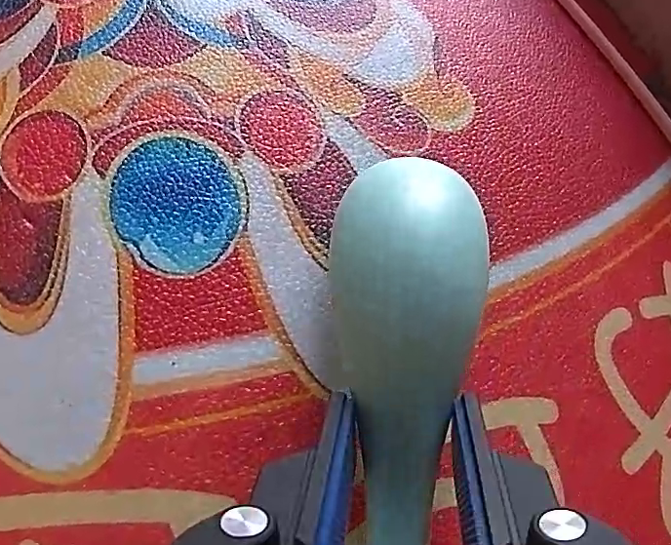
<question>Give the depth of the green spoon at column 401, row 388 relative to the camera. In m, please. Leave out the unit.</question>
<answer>0.122</answer>
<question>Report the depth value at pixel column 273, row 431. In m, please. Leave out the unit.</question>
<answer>0.129</answer>
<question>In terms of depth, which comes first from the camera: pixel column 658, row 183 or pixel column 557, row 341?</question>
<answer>pixel column 557, row 341</answer>
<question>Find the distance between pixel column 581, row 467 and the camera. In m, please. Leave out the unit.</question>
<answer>0.146</answer>
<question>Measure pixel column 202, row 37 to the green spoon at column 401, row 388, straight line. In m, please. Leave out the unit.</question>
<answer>0.117</answer>
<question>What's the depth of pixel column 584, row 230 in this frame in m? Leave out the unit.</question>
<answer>0.180</answer>
